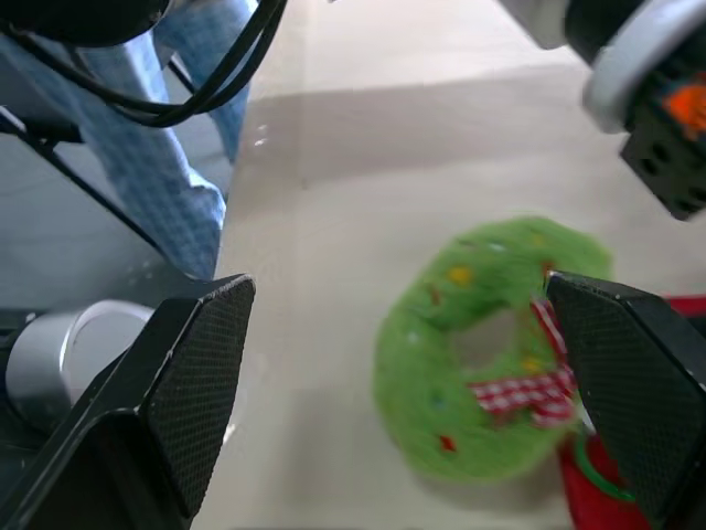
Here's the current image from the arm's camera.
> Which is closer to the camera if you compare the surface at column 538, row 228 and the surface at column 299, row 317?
the surface at column 538, row 228
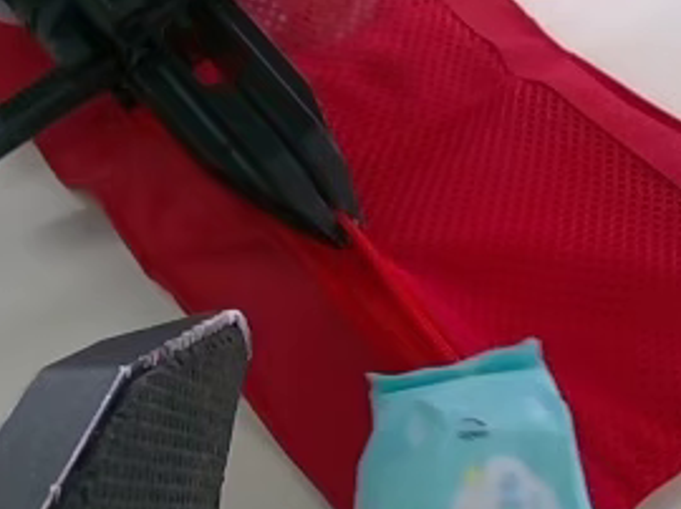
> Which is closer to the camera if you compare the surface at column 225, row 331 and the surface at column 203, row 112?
the surface at column 225, row 331
